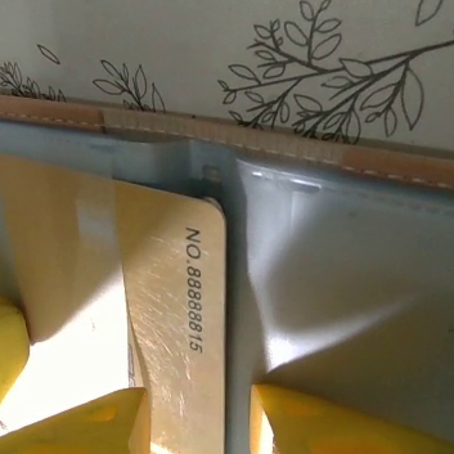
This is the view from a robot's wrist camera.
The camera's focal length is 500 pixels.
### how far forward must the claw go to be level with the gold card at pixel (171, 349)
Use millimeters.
Roughly 7 millimeters ahead of the tips.

